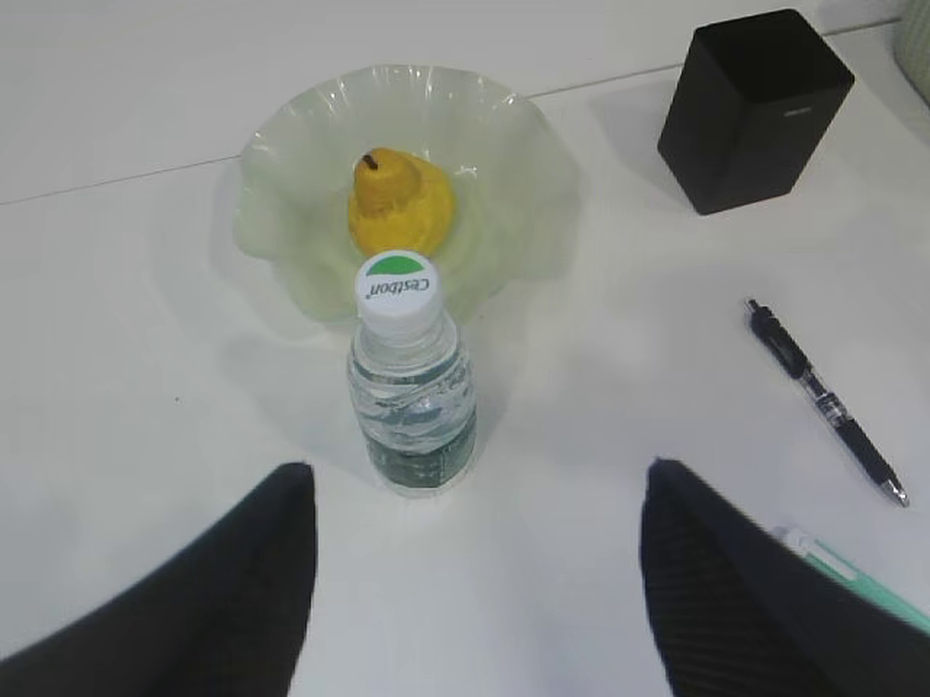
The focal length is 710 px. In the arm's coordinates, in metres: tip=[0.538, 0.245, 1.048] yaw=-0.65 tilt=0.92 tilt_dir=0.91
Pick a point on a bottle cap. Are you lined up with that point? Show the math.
Bottle cap: at (398, 294)
Spot straight below the gripper: (456, 677)
Gap right in the image ≈ -0.026 m
Gap up in the image ≈ 0.108 m
Image right, in the arm's axes = (cos(yaw), sin(yaw)) = (cos(-0.65), sin(-0.65)) = (0.796, -0.605)
Image up, in the arm's axes = (-sin(yaw), cos(yaw)) = (0.605, 0.796)
Move = gap right × image right + gap up × image up = -0.026 × (0.796, -0.605) + 0.108 × (0.605, 0.796) = (0.045, 0.102) m
Target = tip + move = (0.538, 0.245) + (0.045, 0.102) = (0.583, 0.347) m
Distance to move = √(0.045² + 0.102²) = 0.111 m
Lined up (within 0.02 m)? 0.111 ≥ 0.02, so no
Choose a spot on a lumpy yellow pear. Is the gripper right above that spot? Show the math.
Lumpy yellow pear: at (401, 202)
Spot straight below the gripper: (456, 677)
Gap right in the image ≈ -0.039 m
Gap up in the image ≈ 0.250 m
Image right, in the arm's axes = (cos(yaw), sin(yaw)) = (cos(-0.65), sin(-0.65)) = (0.796, -0.605)
Image up, in the arm's axes = (-sin(yaw), cos(yaw)) = (0.605, 0.796)
Move = gap right × image right + gap up × image up = -0.039 × (0.796, -0.605) + 0.250 × (0.605, 0.796) = (0.120, 0.223) m
Target = tip + move = (0.538, 0.245) + (0.120, 0.223) = (0.658, 0.468) m
Distance to move = √(0.120² + 0.223²) = 0.253 m
Lined up (within 0.02 m)? 0.253 ≥ 0.02, so no
